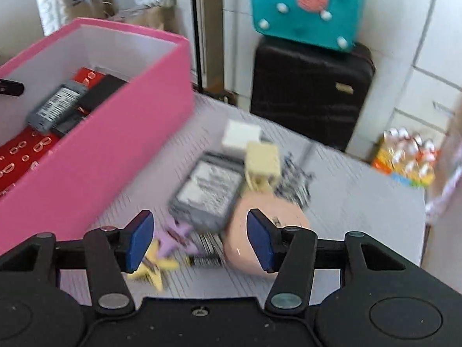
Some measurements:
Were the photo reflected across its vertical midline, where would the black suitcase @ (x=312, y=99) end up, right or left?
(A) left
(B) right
A
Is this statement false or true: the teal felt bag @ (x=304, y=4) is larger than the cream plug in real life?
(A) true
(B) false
A
